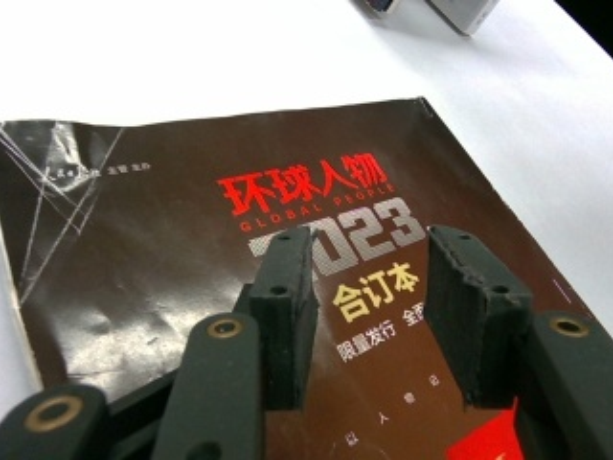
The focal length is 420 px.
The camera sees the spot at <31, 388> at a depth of 4.3 inches.
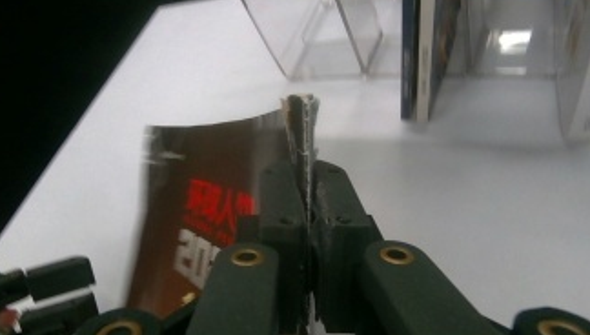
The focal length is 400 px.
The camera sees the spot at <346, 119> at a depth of 12.6 inches.
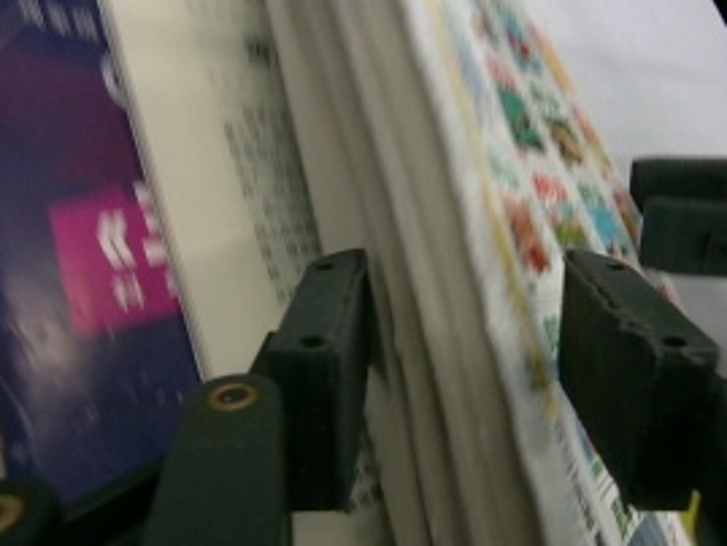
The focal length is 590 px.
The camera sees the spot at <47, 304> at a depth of 4.2 inches.
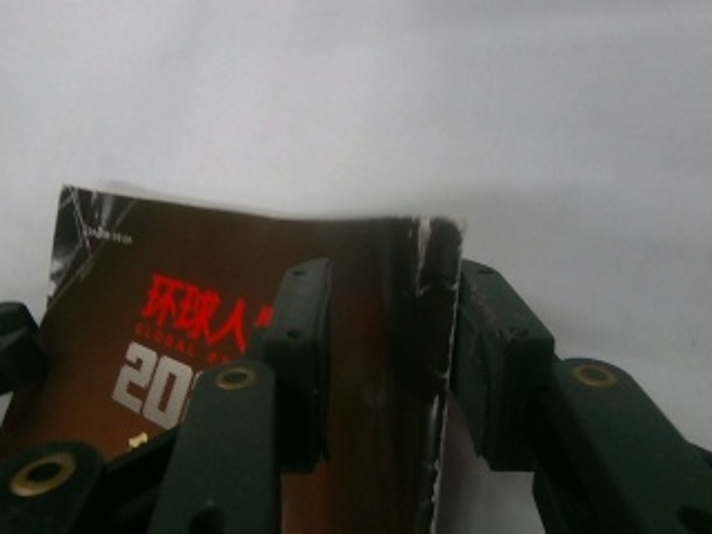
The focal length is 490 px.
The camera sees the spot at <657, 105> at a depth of 4.7 inches.
